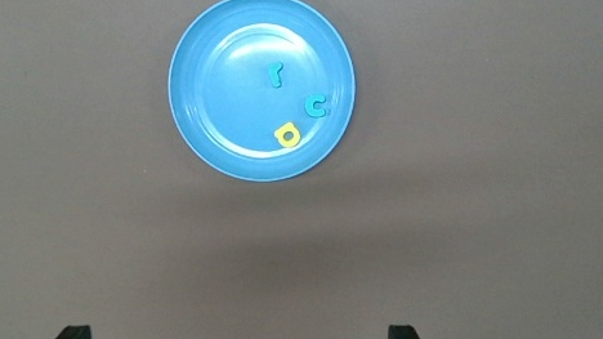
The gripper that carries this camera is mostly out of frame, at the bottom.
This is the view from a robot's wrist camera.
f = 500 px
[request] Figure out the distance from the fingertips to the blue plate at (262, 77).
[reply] I'd put it at 40.3 cm.
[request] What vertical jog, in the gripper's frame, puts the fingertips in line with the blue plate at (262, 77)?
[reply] It's 10.4 cm up in the gripper's frame.
